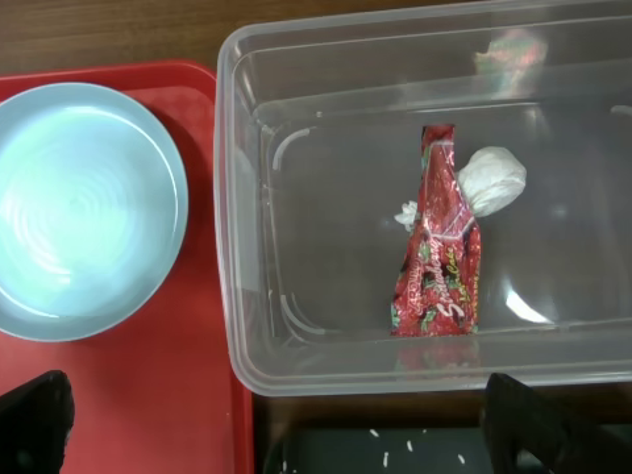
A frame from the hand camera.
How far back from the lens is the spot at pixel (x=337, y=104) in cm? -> about 31.4 centimetres
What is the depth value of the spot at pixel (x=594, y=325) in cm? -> about 30.2 centimetres
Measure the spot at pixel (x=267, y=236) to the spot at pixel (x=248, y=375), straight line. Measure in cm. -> about 12.6 centimetres
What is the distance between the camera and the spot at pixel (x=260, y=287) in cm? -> about 27.9 centimetres
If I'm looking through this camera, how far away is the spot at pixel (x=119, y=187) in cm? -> about 30.3 centimetres
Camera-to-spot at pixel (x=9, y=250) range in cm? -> about 29.3 centimetres
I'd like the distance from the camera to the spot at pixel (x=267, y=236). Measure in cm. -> about 30.2 centimetres
